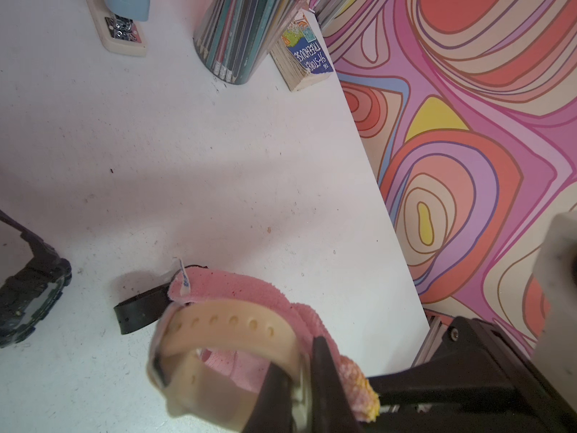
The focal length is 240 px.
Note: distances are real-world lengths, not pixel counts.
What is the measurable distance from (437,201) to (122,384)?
0.564 metres

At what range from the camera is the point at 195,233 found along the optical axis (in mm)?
264

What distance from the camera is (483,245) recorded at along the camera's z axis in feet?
1.508

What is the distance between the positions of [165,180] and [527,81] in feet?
1.782

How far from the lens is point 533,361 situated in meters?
0.114

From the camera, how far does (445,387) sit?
10.1cm

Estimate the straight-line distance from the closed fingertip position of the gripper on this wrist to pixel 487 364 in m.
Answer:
0.088

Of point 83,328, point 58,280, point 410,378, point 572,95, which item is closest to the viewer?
point 410,378

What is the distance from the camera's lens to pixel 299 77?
1.297 feet

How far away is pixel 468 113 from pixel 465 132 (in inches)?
1.26

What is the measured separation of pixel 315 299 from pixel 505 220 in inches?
15.00

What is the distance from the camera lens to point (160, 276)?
9.21 inches

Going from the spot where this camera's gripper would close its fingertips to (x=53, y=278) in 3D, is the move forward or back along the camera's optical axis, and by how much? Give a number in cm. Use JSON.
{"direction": "forward", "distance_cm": 6.5}

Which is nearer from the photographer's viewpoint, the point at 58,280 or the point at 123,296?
the point at 58,280

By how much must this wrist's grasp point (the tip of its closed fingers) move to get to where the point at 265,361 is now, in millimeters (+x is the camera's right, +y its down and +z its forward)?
(-13, 6, 5)

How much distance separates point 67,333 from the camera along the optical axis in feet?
0.620

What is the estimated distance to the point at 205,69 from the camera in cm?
32.2

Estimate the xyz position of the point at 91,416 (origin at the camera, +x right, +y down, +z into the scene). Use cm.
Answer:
(-14.5, 13.9, 18.6)

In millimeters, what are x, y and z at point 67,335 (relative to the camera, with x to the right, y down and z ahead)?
(-165, 83, 189)

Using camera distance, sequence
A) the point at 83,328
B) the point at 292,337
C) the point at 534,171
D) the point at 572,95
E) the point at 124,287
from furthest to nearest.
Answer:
the point at 534,171 > the point at 572,95 > the point at 124,287 > the point at 83,328 > the point at 292,337

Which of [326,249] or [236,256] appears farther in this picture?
[326,249]

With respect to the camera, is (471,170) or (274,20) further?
(471,170)

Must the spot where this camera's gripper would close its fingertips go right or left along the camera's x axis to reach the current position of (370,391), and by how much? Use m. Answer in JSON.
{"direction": "right", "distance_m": 0.028}

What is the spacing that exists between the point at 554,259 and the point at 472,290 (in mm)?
515

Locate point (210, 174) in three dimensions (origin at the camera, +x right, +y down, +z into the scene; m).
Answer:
(-0.091, -0.046, 0.291)

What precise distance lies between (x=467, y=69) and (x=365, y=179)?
250 mm

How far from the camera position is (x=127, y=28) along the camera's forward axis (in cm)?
25.7
